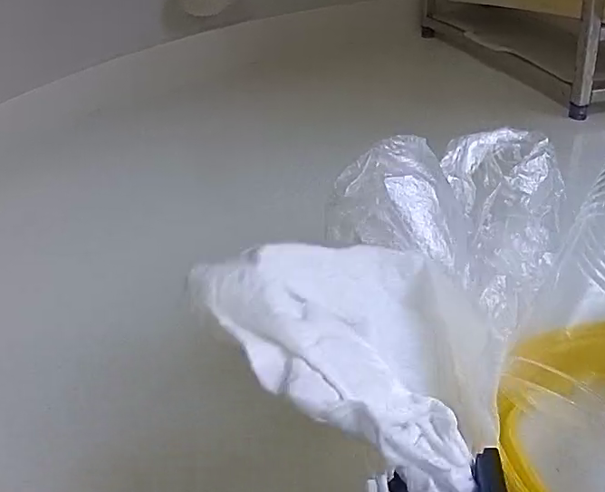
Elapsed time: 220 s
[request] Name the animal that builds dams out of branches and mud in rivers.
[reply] The beaver builds dams out of branches and mud.
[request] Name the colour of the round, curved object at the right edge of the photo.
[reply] Yellow
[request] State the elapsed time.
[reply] 220 s
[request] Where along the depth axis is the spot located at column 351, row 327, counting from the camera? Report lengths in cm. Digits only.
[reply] 10.7
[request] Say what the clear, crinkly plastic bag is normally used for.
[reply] Holding or packaging things
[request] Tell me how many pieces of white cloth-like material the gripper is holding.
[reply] The gripper is holding one piece of white material.
